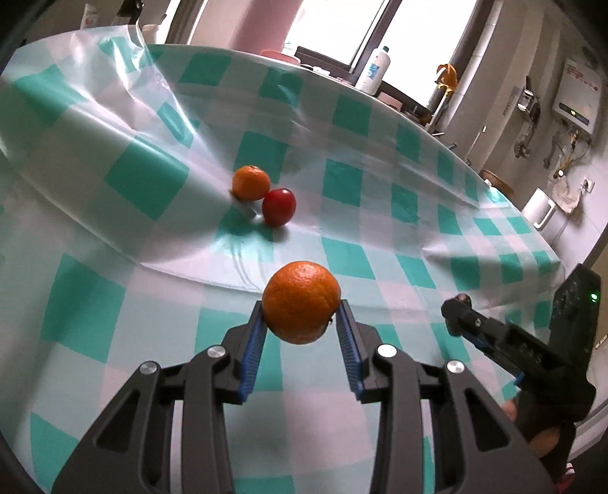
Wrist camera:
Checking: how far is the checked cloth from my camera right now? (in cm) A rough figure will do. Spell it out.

Fourteen centimetres.

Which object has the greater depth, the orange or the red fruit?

The red fruit.

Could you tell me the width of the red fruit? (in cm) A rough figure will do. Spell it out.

Four centimetres.

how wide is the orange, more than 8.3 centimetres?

No.

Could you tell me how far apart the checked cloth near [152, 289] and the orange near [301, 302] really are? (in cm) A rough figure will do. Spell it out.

Eleven centimetres.

